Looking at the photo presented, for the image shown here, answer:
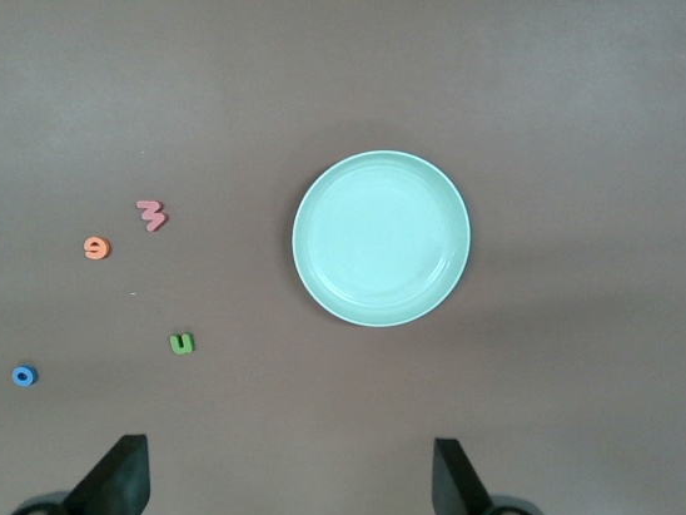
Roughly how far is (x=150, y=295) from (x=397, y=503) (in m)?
0.42

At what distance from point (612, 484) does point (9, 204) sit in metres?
0.83

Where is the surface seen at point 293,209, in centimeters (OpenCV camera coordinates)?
(-5.7, -5.4, 55.5)

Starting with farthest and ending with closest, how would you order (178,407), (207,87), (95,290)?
(178,407), (95,290), (207,87)

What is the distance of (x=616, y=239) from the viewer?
0.58 meters

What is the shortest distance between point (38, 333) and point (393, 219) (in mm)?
445

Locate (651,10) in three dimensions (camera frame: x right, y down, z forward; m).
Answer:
(0.332, -0.265, 0.536)

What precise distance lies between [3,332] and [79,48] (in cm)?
34.1

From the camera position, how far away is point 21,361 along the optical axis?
56.9 cm

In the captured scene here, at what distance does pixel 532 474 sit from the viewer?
25.25 inches

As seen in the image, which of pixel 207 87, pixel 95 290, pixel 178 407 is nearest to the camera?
pixel 207 87

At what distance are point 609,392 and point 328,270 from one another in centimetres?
39.8

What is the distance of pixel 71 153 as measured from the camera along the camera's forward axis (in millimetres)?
526

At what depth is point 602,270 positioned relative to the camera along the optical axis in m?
0.59

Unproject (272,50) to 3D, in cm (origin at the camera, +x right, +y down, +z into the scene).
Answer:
(-7.6, -22.0, 51.9)

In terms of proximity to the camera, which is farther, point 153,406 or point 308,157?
point 153,406

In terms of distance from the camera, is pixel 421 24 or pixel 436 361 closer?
pixel 421 24

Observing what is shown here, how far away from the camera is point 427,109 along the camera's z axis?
0.54 metres

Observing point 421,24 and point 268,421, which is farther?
point 268,421

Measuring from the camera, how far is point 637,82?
550mm

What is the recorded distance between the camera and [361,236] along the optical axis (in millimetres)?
560

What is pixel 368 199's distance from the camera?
55.2 centimetres

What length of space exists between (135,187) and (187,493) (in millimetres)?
398
